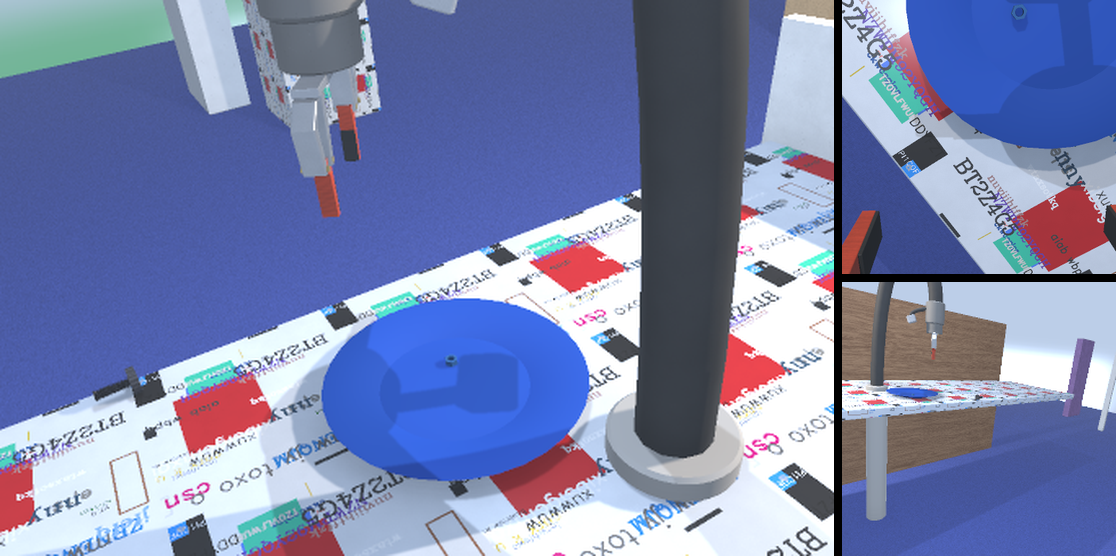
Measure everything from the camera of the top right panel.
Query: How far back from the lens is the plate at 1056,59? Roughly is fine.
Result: 0.28 m.
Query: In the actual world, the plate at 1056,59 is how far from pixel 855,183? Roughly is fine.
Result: 0.85 m.
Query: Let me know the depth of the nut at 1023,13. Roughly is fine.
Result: 0.26 m.
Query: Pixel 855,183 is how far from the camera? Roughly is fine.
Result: 1.01 m.
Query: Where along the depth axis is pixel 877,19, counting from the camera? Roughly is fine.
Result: 0.27 m.
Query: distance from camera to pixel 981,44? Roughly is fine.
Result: 0.27 m.
